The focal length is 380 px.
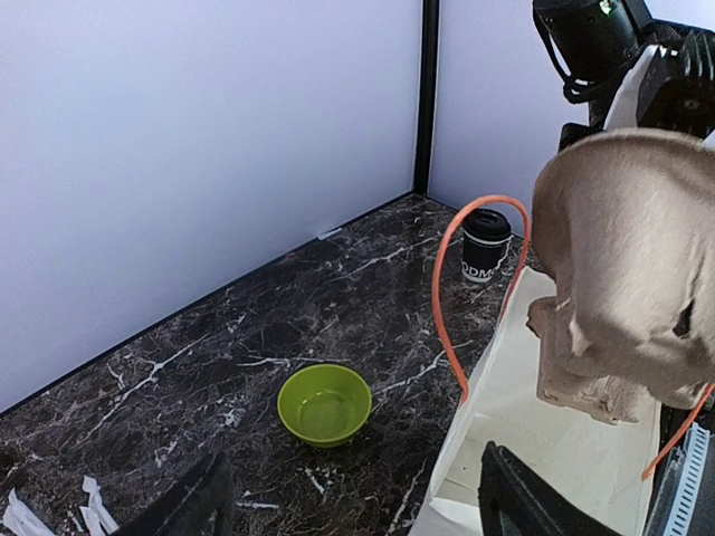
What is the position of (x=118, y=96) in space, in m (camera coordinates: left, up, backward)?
(0.320, 0.241, -0.431)

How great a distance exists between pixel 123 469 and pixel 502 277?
711mm

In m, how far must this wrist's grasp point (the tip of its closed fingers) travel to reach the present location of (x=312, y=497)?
0.362

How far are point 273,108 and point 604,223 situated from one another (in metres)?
0.643

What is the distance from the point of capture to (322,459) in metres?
0.426

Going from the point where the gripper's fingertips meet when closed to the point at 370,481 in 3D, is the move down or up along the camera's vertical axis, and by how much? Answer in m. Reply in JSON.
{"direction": "down", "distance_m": 0.194}

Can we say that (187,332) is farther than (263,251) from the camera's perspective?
No

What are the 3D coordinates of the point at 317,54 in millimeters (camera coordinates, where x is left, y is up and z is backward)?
(57, 402, -638)

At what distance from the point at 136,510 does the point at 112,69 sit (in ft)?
1.876

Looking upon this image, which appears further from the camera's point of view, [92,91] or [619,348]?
[92,91]

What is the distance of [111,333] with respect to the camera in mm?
571

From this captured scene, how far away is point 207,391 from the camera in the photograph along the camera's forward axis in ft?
1.656

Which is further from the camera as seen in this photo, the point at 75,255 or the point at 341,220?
the point at 341,220

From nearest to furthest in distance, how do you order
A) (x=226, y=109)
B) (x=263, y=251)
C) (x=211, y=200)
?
(x=226, y=109)
(x=211, y=200)
(x=263, y=251)

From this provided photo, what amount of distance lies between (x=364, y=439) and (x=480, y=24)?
34.10 inches

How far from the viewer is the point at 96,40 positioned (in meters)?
0.370

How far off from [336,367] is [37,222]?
18.47 inches

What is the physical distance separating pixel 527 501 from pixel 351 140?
0.808m

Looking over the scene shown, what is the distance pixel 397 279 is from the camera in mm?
704

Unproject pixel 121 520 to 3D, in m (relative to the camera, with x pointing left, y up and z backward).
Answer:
(0.274, -0.303, -0.336)

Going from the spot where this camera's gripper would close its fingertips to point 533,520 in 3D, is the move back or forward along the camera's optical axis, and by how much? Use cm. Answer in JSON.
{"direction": "back", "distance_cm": 3.1}

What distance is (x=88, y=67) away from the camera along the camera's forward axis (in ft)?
1.248

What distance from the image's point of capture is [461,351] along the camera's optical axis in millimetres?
561

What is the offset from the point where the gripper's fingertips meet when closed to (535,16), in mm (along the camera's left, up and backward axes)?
(-114, 211, -90)

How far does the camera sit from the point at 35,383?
1.581 ft

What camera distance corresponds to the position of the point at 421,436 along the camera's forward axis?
0.449 meters

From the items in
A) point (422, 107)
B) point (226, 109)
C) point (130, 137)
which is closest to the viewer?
point (130, 137)
